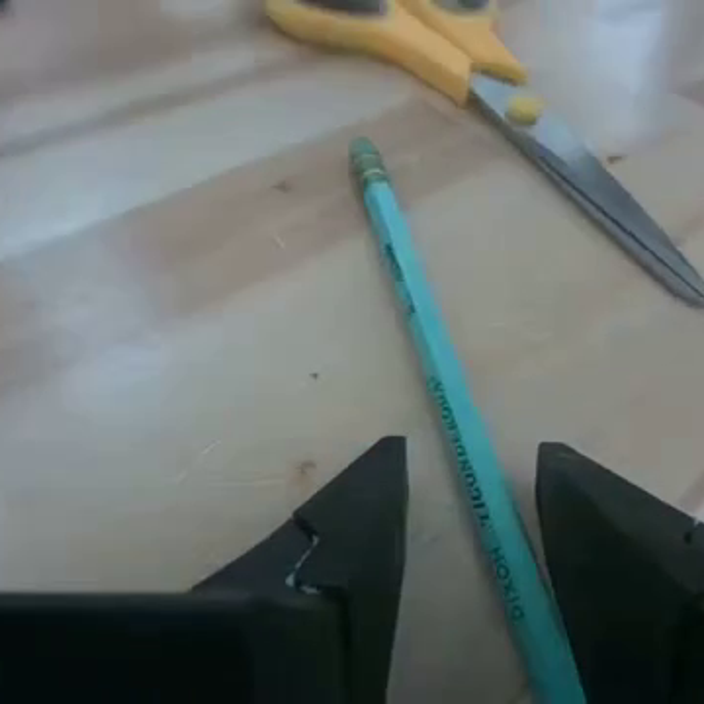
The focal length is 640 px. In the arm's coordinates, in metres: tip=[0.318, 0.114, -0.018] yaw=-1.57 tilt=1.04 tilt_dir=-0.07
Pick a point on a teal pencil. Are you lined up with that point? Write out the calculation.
Teal pencil: at (440, 392)
Spot straight below the gripper: (474, 463)
Offset right in the picture ≈ -0.006 m
Offset up in the picture ≈ 0.011 m
Picture right, in the arm's axes = (cos(yaw), sin(yaw)) = (cos(-1.57), sin(-1.57)) = (0.001, -1.000)
Picture up, in the arm's axes = (-sin(yaw), cos(yaw)) = (1.000, 0.001)
Move = offset right × picture right + offset up × picture up = -0.006 × (0.001, -1.000) + 0.011 × (1.000, 0.001) = (0.011, 0.006) m
New position = tip + move = (0.318, 0.114) + (0.011, 0.006) = (0.329, 0.120) m
Distance to move = √(0.011² + 0.006²) = 0.013 m
Lined up (within 0.02 m)? 0.013 < 0.02, so yes
